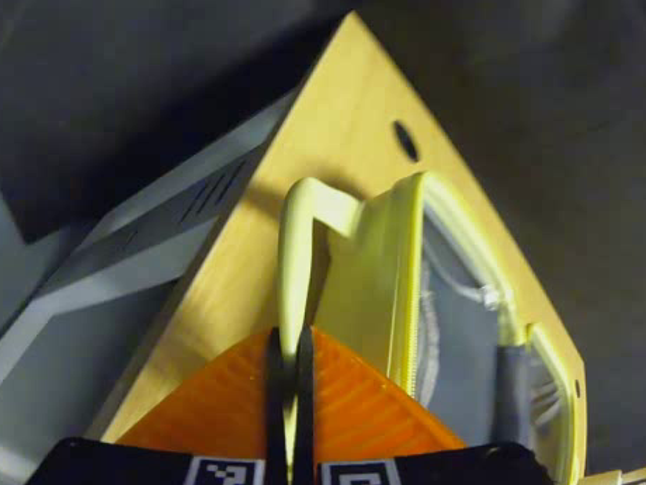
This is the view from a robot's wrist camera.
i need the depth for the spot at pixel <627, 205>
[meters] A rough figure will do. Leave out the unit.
0.60

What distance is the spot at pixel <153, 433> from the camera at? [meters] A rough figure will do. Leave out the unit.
0.09

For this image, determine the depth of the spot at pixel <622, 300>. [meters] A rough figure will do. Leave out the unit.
0.78

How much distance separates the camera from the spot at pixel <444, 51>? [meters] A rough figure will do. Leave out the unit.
0.52

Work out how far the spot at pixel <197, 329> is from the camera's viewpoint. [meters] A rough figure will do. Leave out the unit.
0.22

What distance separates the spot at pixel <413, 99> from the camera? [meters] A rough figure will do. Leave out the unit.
0.60

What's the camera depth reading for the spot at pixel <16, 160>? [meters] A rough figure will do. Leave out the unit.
0.62

